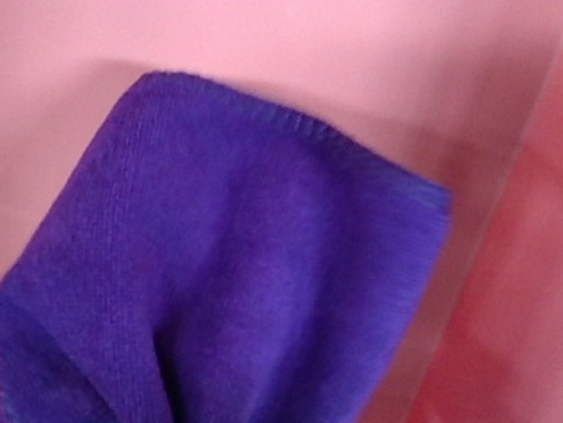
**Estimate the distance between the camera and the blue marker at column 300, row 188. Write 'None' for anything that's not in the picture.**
None

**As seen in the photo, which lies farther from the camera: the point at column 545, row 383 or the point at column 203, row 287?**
The point at column 545, row 383.

